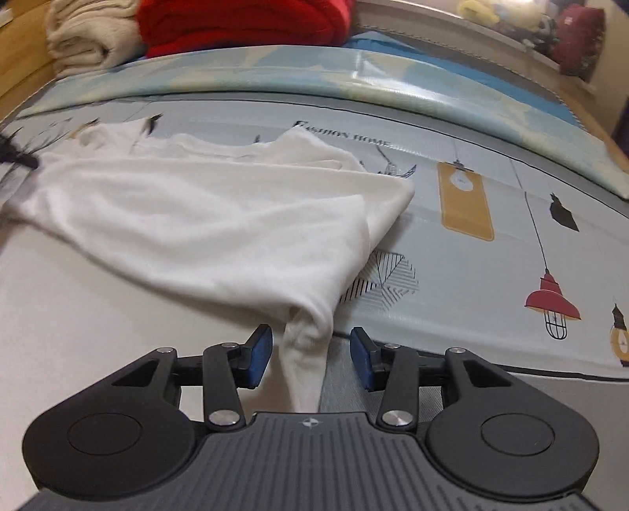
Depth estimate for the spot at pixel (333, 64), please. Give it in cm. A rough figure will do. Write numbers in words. Forty-eight centimetres
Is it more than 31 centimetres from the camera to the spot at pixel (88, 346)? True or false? False
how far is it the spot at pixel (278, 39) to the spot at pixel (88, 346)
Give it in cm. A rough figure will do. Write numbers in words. Seventy-one centimetres
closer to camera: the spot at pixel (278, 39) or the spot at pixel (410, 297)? The spot at pixel (410, 297)
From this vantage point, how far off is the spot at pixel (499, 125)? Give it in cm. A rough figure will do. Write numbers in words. Thirty-eight centimetres
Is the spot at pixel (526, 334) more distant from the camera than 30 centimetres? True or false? False
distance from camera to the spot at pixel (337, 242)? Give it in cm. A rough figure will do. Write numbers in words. Seventeen centimetres
